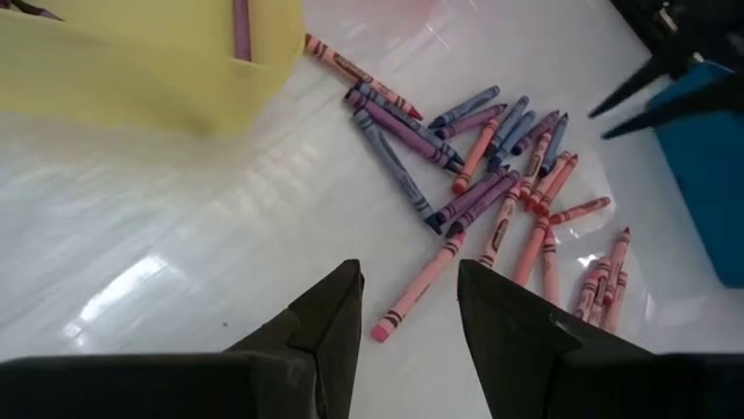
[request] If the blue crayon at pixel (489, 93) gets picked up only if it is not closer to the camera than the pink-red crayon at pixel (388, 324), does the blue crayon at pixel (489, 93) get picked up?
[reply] yes
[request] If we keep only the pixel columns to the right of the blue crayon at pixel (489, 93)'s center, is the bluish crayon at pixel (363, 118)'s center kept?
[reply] no
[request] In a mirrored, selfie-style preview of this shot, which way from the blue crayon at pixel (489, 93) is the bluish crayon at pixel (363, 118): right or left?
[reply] right
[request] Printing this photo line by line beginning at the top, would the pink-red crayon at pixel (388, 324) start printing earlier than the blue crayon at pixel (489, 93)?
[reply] no
